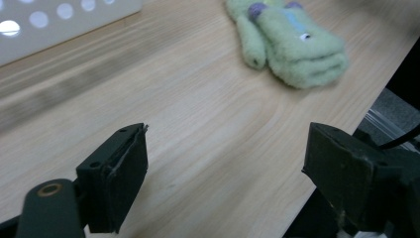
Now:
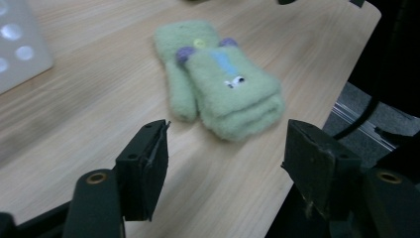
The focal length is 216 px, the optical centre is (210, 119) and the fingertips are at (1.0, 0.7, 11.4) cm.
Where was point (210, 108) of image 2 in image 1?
[284, 52]
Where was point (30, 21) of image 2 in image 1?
out of view
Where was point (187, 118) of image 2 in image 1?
[258, 64]
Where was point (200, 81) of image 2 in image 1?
[274, 31]
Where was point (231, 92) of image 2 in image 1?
[302, 42]
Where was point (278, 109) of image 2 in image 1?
[342, 66]
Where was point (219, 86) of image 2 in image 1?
[291, 37]
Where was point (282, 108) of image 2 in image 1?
[346, 65]
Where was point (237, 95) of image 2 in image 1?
[308, 45]
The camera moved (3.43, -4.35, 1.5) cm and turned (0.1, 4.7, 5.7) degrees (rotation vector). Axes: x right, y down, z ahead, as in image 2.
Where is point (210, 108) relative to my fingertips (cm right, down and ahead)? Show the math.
In image 1: (284, 52)
Lens distortion: small
Without the rotation = (284, 52) rotated by (-0.1, -4.7, -5.7) degrees = (258, 48)
Parallax in y = 48 - 108 = -60 px
Pixels from centre = 48 - 119 = -71 px
Depth = (focal length * move down - pixels from centre * move ahead) / parallax = (216 * (-4.35) - (-71) * 1.5) / (-60) = (-939.6 - (-106.5)) / (-60) = -833.1 / (-60) = 13.9 cm
Right of the camera = (x - centre x) * depth / focal length = (210 - 210) * 13.9 / 216 = 0.0 cm
Down from the camera = (y - centre y) * depth / focal length = (108 - 119) * 13.9 / 216 = -0.7 cm
Offset = (right, down, depth) - fingertips = (0.0, -0.7, 13.9) - (1.0, 0.7, 11.4) = (-1.0, -1.4, 2.5) cm
Between the fingers? no
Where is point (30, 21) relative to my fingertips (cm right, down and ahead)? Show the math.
In image 1: out of view, so can't triangulate
Depth: about 12.1 cm
Right of the camera = (x - centre x) * depth / focal length = (30 - 210) * 12.1 / 216 = -10.1 cm
Down from the camera = (y - centre y) * depth / focal length = (21 - 119) * 12.1 / 216 = -5.5 cm
Offset = (right, down, depth) - fingertips = (-10.1, -5.5, 12.1) - (1.0, 0.7, 11.4) = (-11.1, -6.2, 0.7) cm
Between the fingers? no
